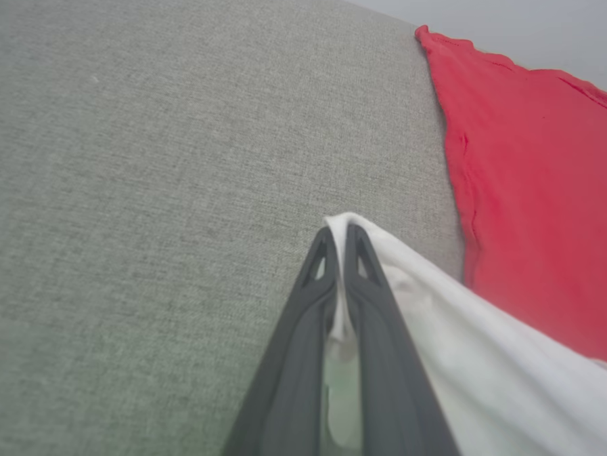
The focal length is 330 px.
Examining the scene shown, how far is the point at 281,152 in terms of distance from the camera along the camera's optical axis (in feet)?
0.56

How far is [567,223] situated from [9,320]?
26.8cm

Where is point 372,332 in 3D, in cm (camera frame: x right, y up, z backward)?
(1.5, -2.2, -7.1)

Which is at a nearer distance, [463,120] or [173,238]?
[173,238]

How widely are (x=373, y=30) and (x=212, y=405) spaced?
29.9 cm

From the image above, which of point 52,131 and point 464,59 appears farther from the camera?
point 464,59

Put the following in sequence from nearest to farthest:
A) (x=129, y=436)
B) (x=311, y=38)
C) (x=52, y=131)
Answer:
(x=129, y=436) → (x=52, y=131) → (x=311, y=38)

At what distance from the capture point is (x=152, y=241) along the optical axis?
5.40 inches

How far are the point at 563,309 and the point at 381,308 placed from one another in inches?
5.41

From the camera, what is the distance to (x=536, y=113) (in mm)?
252

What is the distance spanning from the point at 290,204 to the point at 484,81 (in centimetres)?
21.9

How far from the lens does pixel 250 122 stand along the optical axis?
0.583 ft

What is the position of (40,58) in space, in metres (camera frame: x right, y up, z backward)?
(-0.136, 0.088, -0.181)

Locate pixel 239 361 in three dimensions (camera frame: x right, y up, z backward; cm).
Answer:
(-2.2, -4.6, -12.0)

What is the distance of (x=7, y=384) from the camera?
110 mm

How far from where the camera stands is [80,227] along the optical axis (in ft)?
0.45

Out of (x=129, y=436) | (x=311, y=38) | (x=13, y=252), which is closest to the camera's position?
(x=129, y=436)

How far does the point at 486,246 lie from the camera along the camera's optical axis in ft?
0.51

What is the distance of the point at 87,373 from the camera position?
114 millimetres

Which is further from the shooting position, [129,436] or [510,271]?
[510,271]

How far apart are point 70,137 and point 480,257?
19.6 centimetres

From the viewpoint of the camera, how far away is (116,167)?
152 millimetres

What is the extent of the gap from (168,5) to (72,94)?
0.364ft
